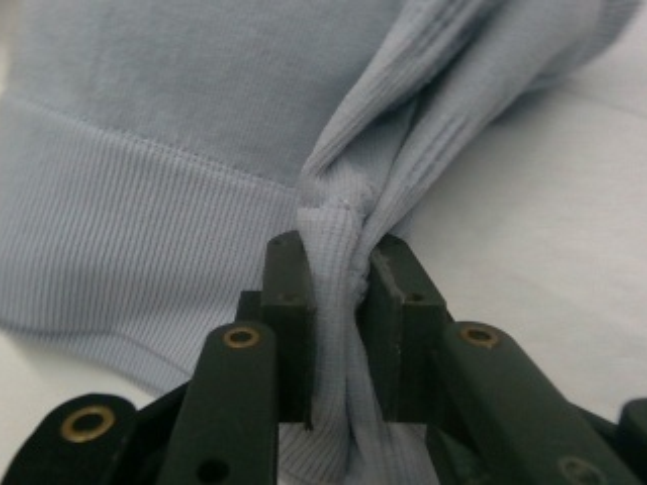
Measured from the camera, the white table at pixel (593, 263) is 11.2 centimeters away.
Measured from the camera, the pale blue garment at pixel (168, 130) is 9.6 centimeters away.
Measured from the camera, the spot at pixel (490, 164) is 12.7 centimeters away.
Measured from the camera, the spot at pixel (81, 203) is 9.5 centimeters away.
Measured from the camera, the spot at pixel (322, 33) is 9.4 centimeters away.
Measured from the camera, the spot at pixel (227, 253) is 9.7 centimeters away.
